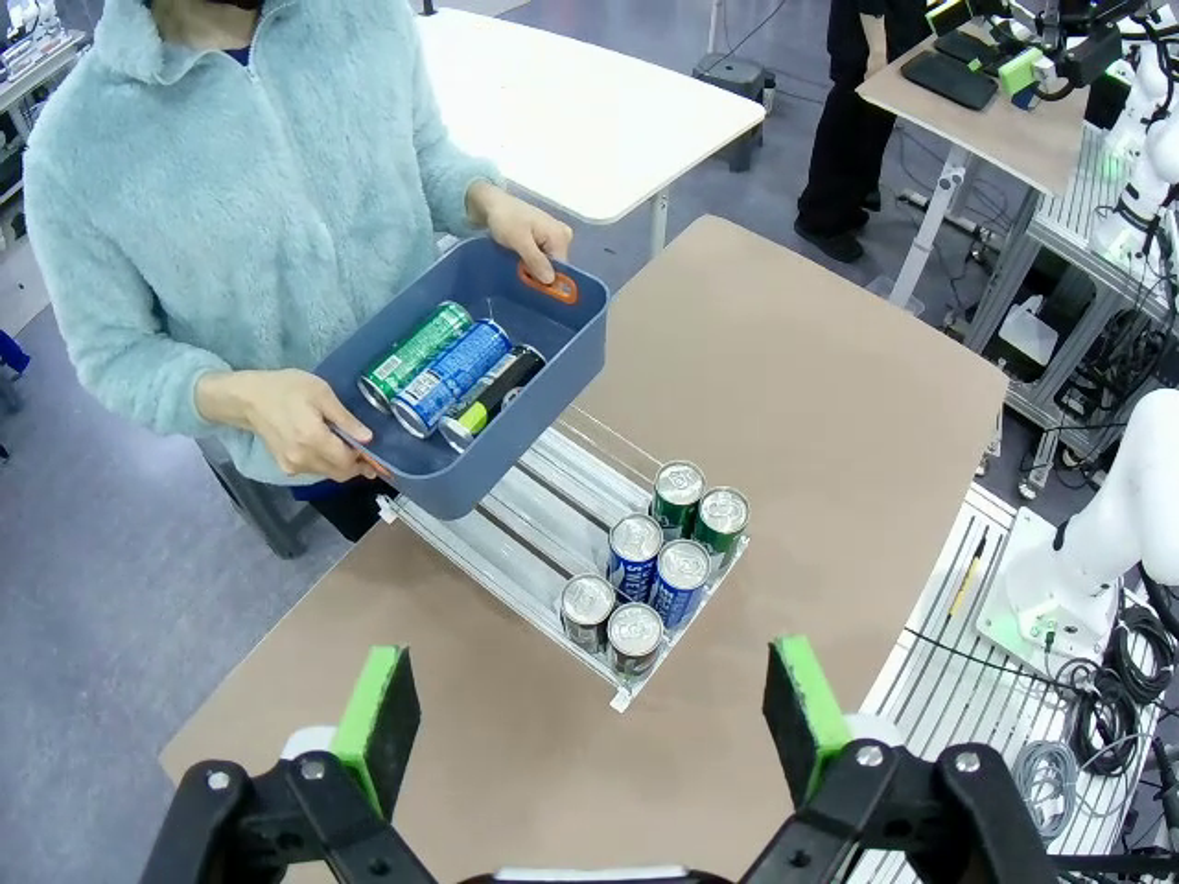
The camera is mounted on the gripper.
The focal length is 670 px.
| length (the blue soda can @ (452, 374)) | 0.14 m. |
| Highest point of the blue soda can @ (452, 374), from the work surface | 0.22 m. |
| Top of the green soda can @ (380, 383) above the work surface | 0.22 m. |
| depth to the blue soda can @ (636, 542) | 0.63 m. |
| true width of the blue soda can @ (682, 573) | 0.05 m. |
